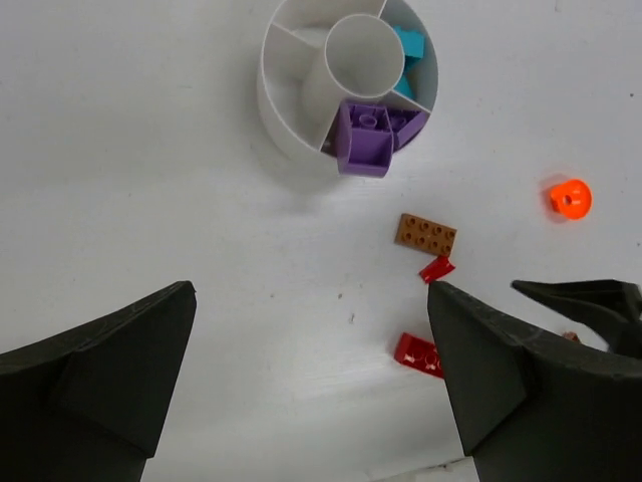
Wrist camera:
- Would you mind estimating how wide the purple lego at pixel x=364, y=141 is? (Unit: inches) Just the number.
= 1.7
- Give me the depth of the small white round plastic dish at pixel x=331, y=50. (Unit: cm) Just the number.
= 29.9
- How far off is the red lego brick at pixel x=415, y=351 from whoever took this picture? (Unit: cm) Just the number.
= 41.0
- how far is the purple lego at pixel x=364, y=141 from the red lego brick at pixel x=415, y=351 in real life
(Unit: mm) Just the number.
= 237
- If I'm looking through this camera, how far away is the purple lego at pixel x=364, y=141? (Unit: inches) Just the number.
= 10.9
